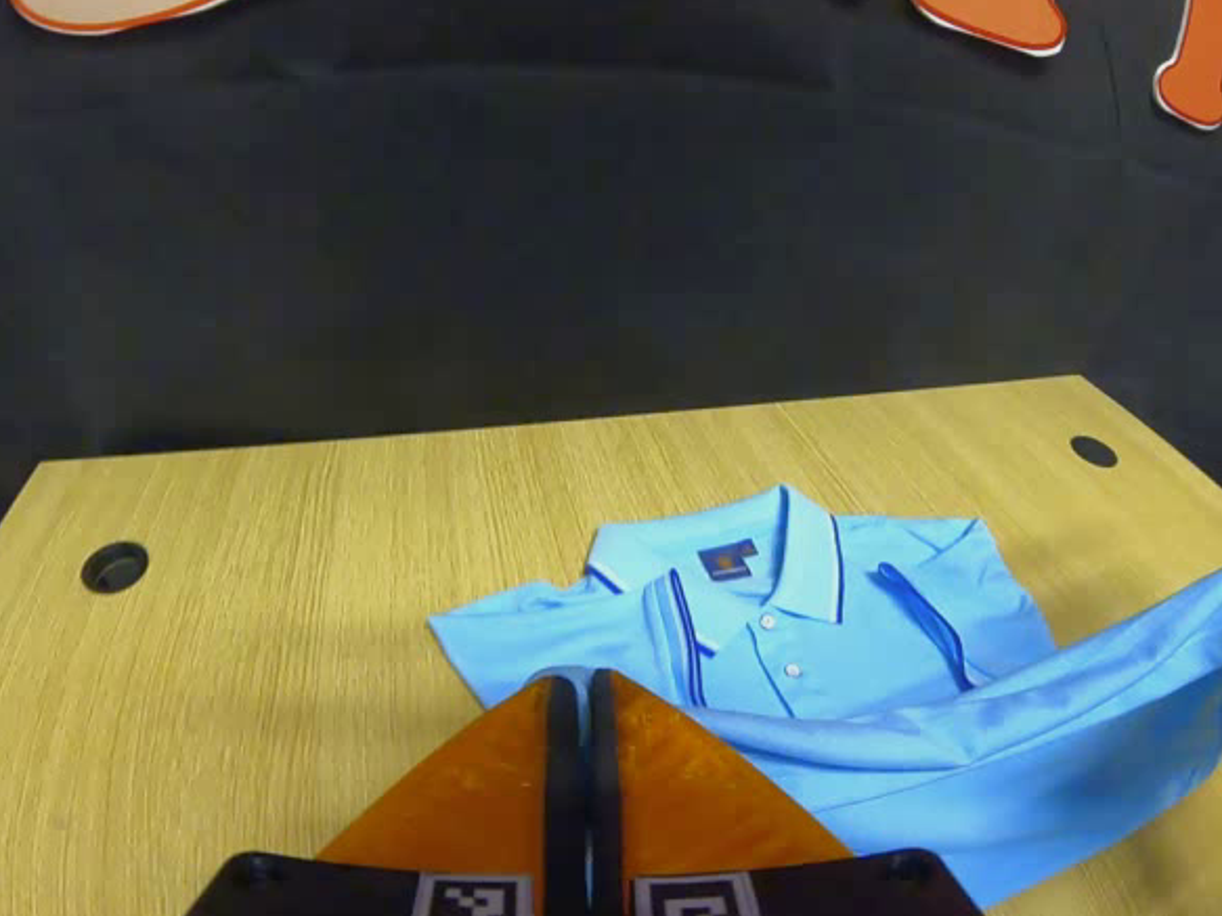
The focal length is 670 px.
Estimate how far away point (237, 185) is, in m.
0.378
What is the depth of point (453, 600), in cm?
39.3
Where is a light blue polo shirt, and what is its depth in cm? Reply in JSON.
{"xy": [841, 634], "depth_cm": 36.3}
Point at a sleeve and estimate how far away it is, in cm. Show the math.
Position in the image: (543, 627)
Opposite edges: (441, 644), (674, 639)
Size in pixels = √((674 - 441)² + (644 - 639)²) = 233 px
True size ≈ 13.1 cm
Distance = focal length · true size / size in pixels = 670 · 13.1 / 233 = 37.7 cm
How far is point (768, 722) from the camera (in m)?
0.242
